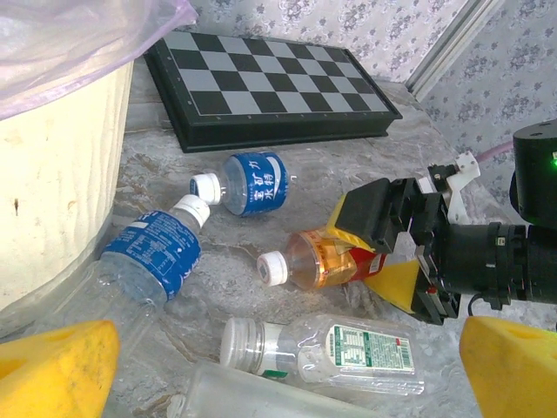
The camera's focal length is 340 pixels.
Say how far the pink liner at (78, 52) is from the point at (456, 133).
77.6 cm
Distance of the point at (25, 110) relative to the point at (60, 377)?
7.3 cm
What's the straight distance from the point at (486, 229) over to the point at (529, 345)?
22.0 cm
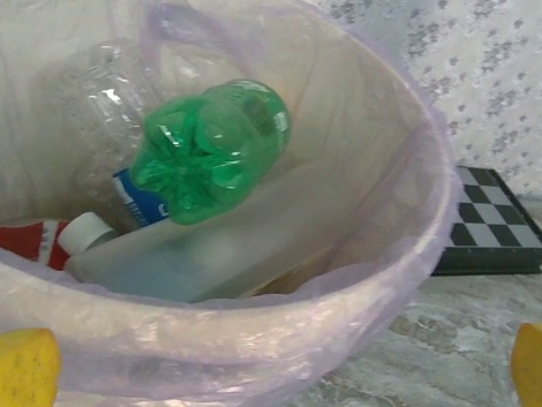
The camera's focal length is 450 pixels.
Say how far the point at (250, 255) is from the green bottle at (206, 152).
7.2 cm
Distance of the point at (407, 259) relative to the point at (292, 38)?
20.3 cm
What's the straight distance from the point at (358, 189) over to the point at (450, 204)?
10.9 cm
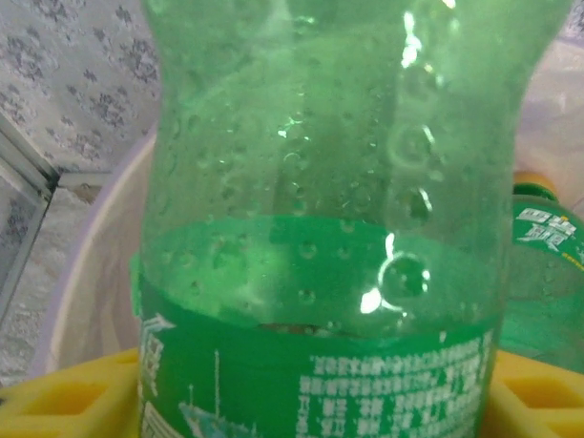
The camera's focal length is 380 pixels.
Say how far the point at (105, 176) is from the point at (27, 321).
19.8 cm
Distance of the point at (573, 384) relative to the point at (112, 118)?
46.7 cm
What's the straight distance from the point at (17, 341) over to the point at (562, 203)?
49.7 cm
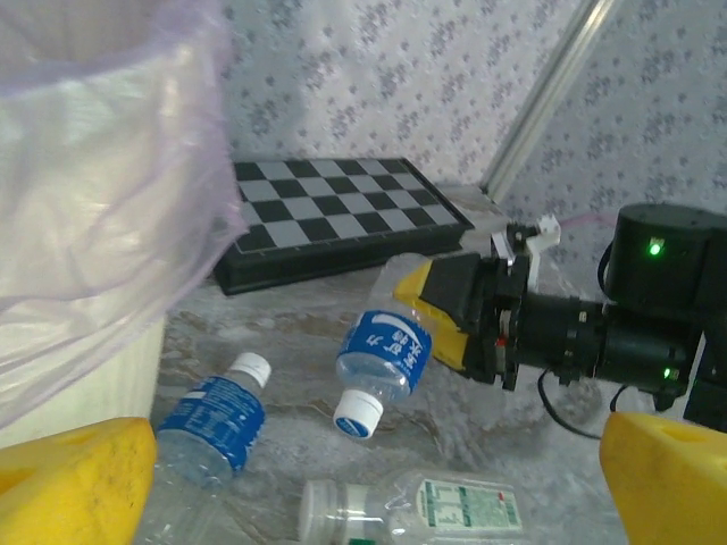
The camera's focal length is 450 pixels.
Say how far the white label at (425, 505) is from the point at (532, 190).
67.1 cm
Distance of the point at (124, 470) relative to the point at (339, 504)?
24.3 cm
What's the straight distance from the point at (401, 293) over to the point at (285, 444)?
15.6 cm
